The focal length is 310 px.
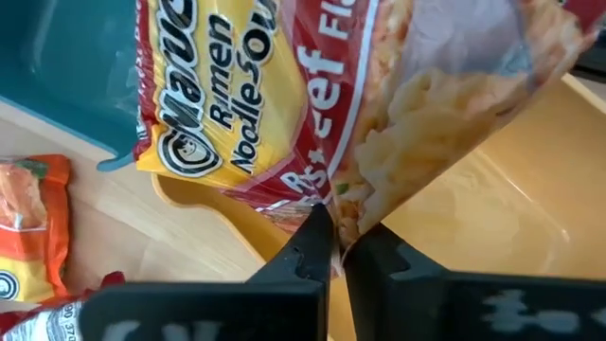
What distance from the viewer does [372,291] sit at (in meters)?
0.071

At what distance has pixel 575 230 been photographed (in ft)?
0.575

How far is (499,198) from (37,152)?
1.154 feet

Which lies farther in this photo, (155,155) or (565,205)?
(565,205)

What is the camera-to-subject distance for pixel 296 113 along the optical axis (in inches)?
2.91

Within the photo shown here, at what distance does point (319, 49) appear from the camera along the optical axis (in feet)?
0.209

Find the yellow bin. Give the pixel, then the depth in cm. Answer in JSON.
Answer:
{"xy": [492, 247], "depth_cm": 18.4}

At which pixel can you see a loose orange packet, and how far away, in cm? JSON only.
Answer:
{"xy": [27, 227], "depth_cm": 22.1}

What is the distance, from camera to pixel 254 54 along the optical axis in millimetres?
73

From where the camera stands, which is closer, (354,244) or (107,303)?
(107,303)

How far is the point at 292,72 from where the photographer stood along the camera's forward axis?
0.069 m

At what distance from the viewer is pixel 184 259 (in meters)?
0.226

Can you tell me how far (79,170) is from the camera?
0.248 meters

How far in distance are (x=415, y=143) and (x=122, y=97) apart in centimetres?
23.7

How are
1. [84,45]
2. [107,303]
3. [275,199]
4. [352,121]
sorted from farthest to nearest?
[84,45], [275,199], [352,121], [107,303]

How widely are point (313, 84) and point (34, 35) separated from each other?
0.294m

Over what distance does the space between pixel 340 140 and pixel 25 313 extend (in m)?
0.287

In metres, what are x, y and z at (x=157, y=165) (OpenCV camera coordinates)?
(-0.046, -0.002, 0.098)

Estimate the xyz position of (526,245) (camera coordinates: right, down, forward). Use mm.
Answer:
(134, 44, 181)
